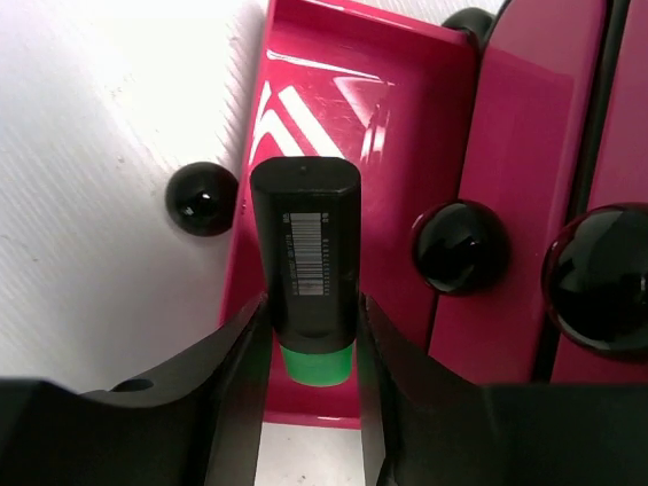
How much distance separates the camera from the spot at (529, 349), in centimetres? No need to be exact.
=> About 12cm from the camera.
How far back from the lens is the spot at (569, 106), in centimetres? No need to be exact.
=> It's roughly 12cm from the lens.
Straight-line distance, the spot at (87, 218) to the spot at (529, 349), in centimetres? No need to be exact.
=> I get 18cm.
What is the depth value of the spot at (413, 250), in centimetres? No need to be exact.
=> The camera is 14cm from the spot at (413, 250).
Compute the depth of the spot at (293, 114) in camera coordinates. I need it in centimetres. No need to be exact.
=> Looks like 21cm.
